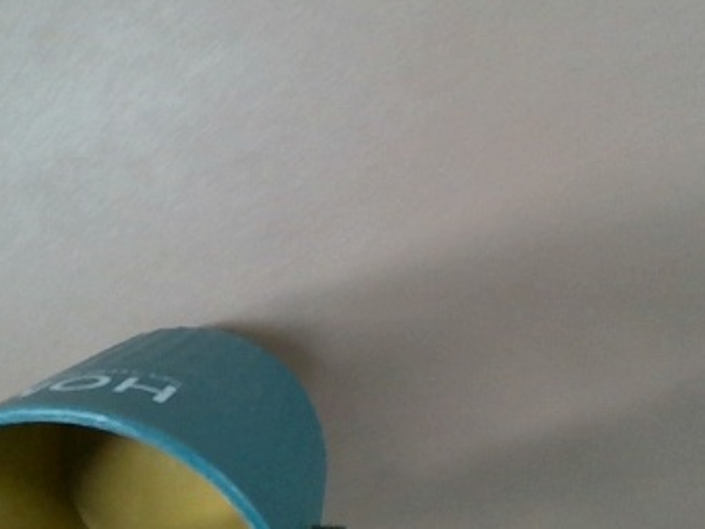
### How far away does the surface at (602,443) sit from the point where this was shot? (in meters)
0.238 meters

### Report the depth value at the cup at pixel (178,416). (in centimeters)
14.3 centimeters

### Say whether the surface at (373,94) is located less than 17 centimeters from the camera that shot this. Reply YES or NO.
NO

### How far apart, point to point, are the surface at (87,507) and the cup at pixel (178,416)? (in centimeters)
9.1 centimeters

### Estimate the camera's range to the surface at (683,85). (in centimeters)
22.9 centimeters

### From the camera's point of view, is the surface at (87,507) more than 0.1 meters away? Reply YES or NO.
YES

